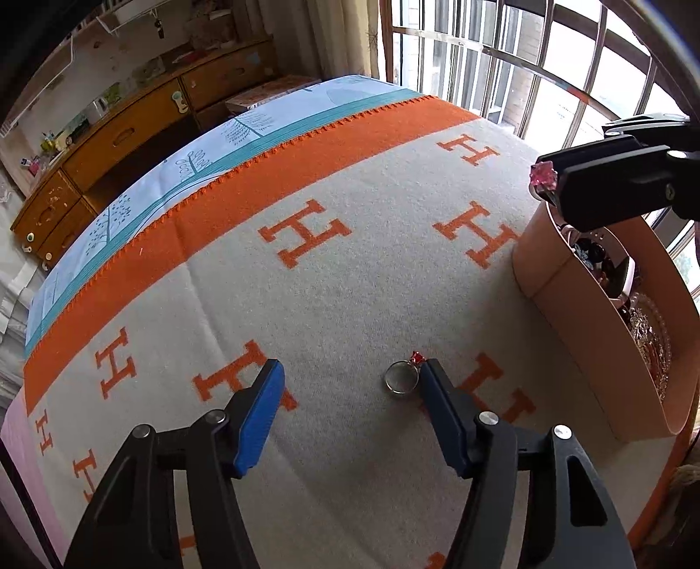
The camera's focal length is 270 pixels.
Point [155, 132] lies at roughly 58.9 cm from the camera.
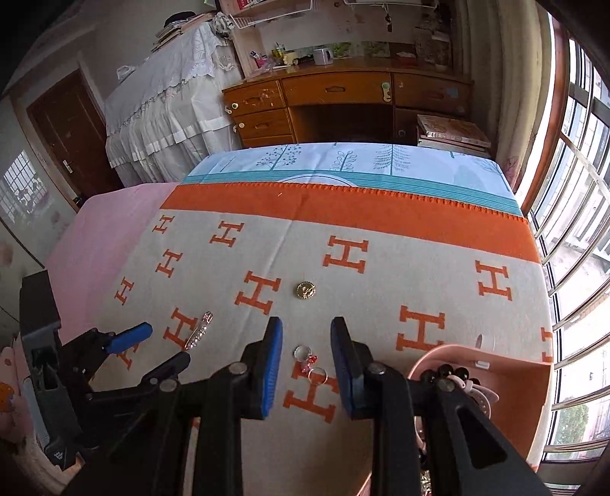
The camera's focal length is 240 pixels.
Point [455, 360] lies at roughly 14.6 cm from the camera.
